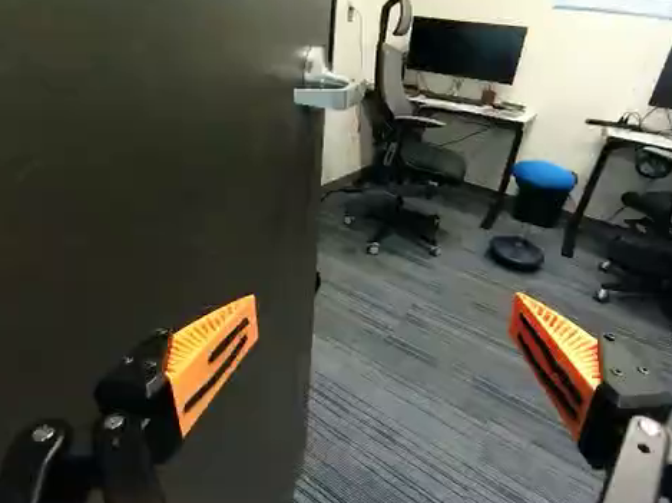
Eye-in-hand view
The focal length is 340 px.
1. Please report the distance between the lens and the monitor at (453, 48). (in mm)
~2432 millimeters.
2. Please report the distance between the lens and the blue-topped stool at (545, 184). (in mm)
~1702 millimeters.
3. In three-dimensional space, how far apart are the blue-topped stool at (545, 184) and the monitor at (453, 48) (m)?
~1.326 meters.
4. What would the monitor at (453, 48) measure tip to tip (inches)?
~30.7 inches.
